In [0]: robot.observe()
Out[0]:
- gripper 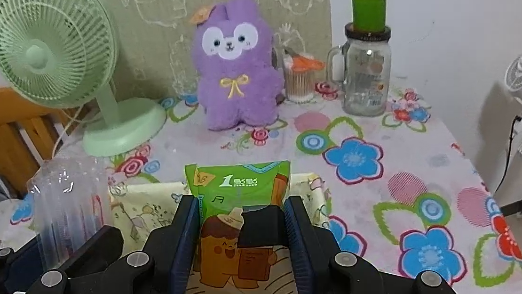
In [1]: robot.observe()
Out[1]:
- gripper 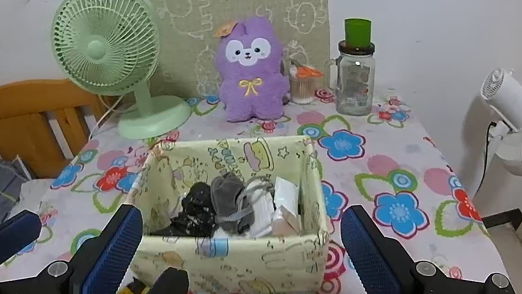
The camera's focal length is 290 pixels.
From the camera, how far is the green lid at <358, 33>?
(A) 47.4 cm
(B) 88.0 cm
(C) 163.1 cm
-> A
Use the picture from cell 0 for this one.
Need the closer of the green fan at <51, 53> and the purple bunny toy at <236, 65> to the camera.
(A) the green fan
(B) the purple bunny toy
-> A
